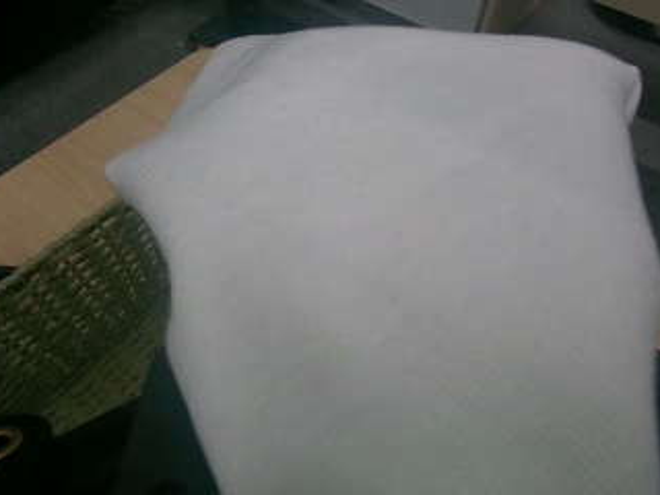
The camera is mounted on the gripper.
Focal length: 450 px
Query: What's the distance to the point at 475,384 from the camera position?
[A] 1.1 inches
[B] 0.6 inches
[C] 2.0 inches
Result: [C] 2.0 inches
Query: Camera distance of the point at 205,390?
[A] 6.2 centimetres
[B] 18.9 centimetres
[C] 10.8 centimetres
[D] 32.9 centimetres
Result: [A] 6.2 centimetres
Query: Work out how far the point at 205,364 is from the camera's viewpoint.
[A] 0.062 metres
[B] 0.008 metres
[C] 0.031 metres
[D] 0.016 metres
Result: [A] 0.062 metres
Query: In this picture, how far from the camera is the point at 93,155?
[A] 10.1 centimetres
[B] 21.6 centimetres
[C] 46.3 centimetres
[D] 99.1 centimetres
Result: [C] 46.3 centimetres
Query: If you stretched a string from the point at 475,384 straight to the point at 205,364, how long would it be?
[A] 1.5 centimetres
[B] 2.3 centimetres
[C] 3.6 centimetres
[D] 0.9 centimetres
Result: [C] 3.6 centimetres
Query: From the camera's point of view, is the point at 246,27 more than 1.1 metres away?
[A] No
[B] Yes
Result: [B] Yes
